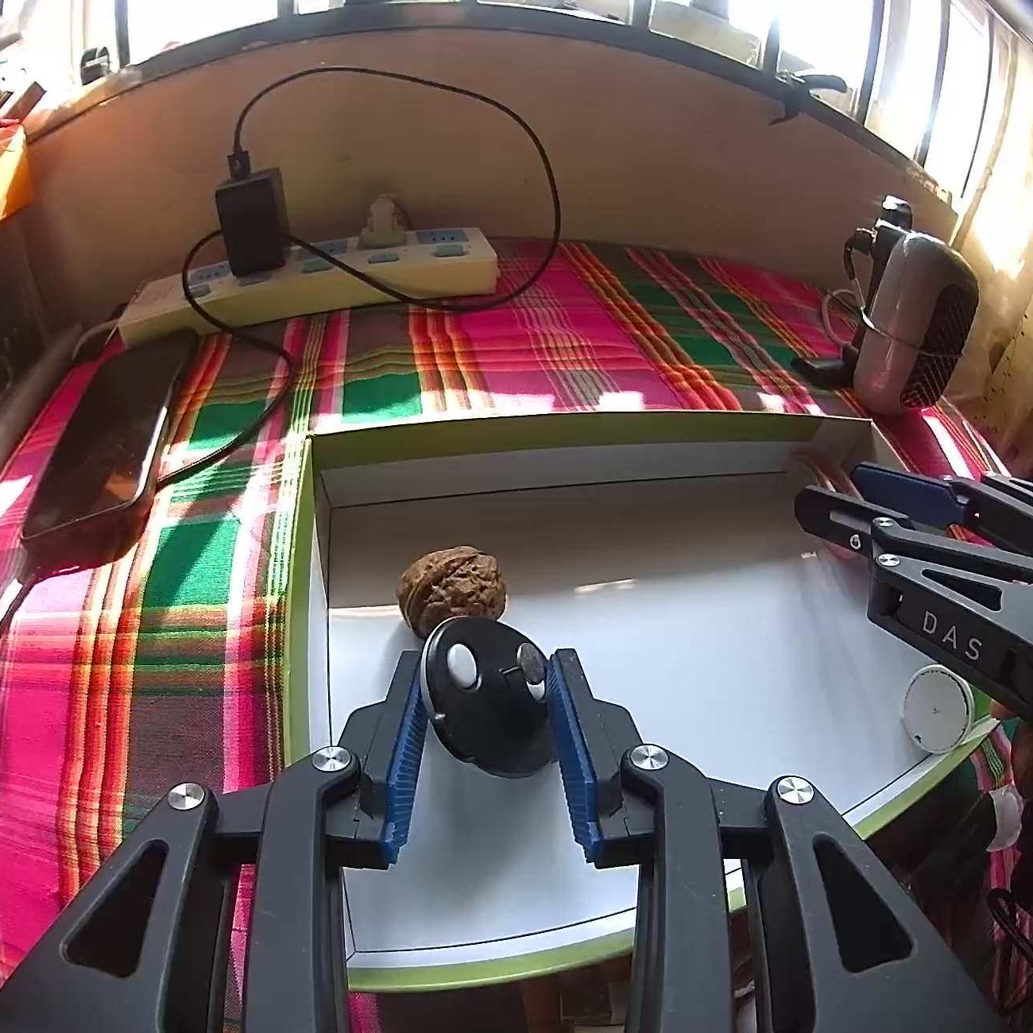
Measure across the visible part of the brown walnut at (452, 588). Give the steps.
Real size ≈ 2.9 cm
Edges: (398, 604), (502, 574)
Size in the image = √((502 − 398)² + (604 − 574)²) = 108 px
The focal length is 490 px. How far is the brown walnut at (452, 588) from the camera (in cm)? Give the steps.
Distance from the camera = focal length × real size ÷ size in the image = 490 × 2.9 ÷ 108 = 13.2 cm
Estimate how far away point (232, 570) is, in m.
0.154
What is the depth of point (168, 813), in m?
0.056
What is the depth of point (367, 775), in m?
0.072
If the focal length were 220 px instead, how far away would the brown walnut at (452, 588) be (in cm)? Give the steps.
Distance from the camera = focal length × real size ÷ size in the image = 220 × 2.9 ÷ 108 = 5.9 cm
